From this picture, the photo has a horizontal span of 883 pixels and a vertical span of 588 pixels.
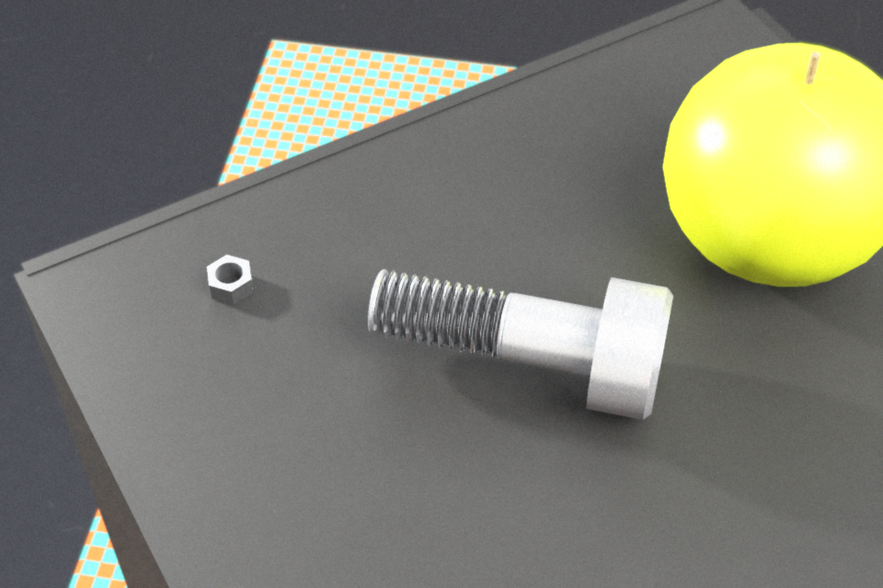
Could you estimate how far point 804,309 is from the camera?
0.448 metres

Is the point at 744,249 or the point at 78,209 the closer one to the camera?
the point at 744,249

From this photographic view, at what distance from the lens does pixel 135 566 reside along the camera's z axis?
49.5 centimetres

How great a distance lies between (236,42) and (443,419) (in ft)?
5.147

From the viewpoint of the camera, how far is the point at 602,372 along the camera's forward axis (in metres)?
0.399

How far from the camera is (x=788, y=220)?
409mm

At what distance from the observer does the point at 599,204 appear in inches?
18.74

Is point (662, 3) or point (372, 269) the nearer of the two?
point (372, 269)

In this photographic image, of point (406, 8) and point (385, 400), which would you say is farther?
point (406, 8)

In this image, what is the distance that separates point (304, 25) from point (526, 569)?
1.625m

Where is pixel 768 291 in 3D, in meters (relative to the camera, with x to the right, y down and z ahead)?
(0.101, -0.001, 0.453)

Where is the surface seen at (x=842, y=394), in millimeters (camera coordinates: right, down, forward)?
(117, 29, 428)

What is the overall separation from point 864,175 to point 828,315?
0.056 meters

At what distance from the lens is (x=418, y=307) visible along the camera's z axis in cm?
41.7

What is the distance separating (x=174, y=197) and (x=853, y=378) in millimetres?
1398

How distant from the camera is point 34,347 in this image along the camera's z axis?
5.284 feet

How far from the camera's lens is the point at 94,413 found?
425 millimetres
